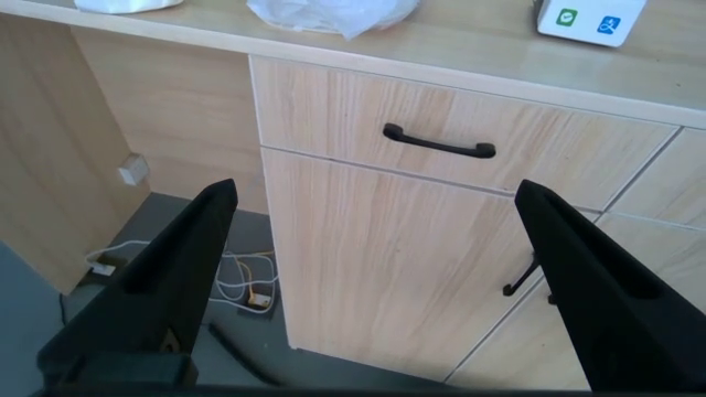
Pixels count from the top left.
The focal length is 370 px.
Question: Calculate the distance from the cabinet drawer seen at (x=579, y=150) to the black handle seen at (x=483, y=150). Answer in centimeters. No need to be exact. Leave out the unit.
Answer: 10

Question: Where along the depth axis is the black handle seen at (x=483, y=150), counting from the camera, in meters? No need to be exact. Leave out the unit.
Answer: 0.39

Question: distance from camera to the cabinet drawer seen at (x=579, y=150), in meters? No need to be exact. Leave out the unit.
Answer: 0.38

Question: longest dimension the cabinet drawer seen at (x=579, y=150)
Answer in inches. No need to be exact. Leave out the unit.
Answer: 16

